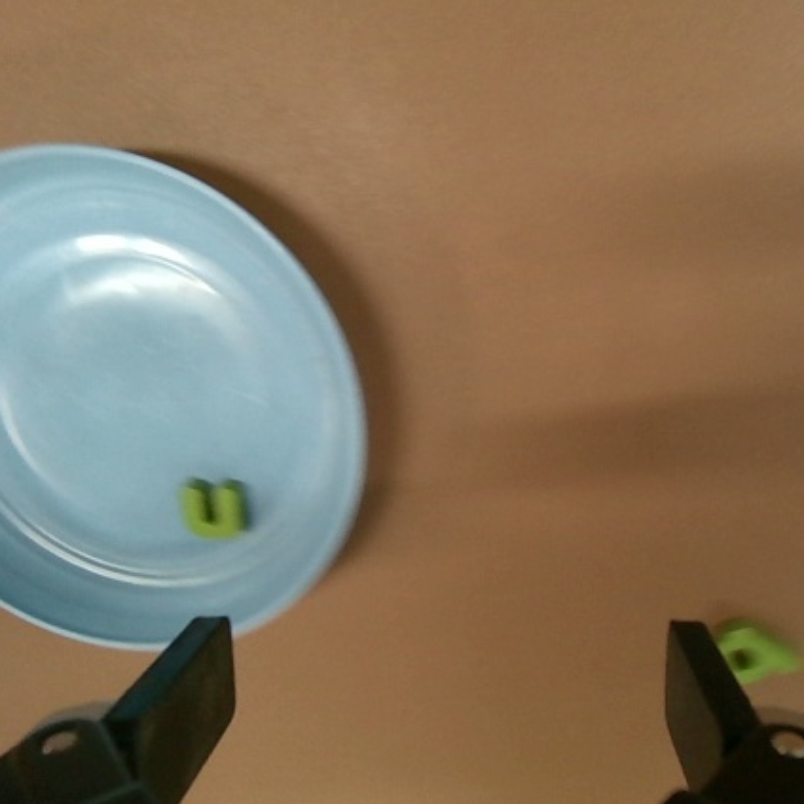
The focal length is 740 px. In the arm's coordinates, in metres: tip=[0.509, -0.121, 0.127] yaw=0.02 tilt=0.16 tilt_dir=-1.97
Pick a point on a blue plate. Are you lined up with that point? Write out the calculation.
Blue plate: at (54, 357)
Going straight down, the gripper lands at: (492, 458)
Offset right in the picture ≈ -0.174 m
Offset up in the picture ≈ 0.042 m
Picture right, in the arm's axes = (cos(yaw), sin(yaw)) = (cos(0.02), sin(0.02)) = (1.000, 0.020)
Picture up, in the arm's axes = (-sin(yaw), cos(yaw)) = (-0.020, 1.000)
Move = offset right × picture right + offset up × picture up = -0.174 × (1.000, 0.020) + 0.042 × (-0.020, 1.000) = (-0.175, 0.039) m
Target = tip + move = (0.509, -0.121) + (-0.175, 0.039) = (0.334, -0.082) m
Distance to move = √((-0.175)² + 0.039²) = 0.179 m
Lined up (within 0.02 m)? 0.179 ≥ 0.02, so no
